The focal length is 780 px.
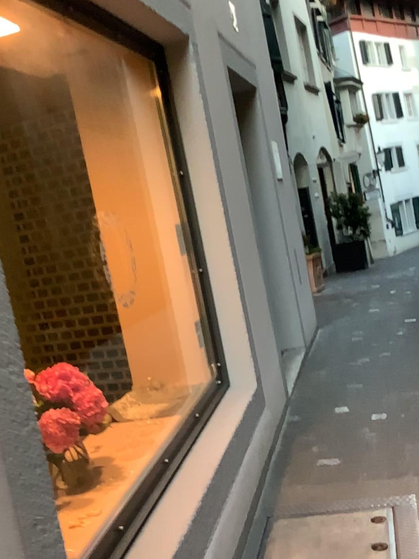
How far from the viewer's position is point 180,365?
391cm

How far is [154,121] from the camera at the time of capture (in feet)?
12.4

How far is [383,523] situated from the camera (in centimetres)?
294

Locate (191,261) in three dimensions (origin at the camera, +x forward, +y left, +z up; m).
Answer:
(3.89, 0.09, 0.09)

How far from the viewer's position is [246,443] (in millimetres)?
3400

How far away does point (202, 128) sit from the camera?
12.6ft

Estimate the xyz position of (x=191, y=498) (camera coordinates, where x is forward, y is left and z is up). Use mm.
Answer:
(2608, 60, -733)

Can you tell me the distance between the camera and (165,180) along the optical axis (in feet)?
12.6

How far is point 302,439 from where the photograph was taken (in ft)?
13.5

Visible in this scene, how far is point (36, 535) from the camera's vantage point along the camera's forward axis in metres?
1.43

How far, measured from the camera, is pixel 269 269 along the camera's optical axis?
4.90 metres

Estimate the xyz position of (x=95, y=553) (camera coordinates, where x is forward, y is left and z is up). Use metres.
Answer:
(2.14, 0.32, -0.76)
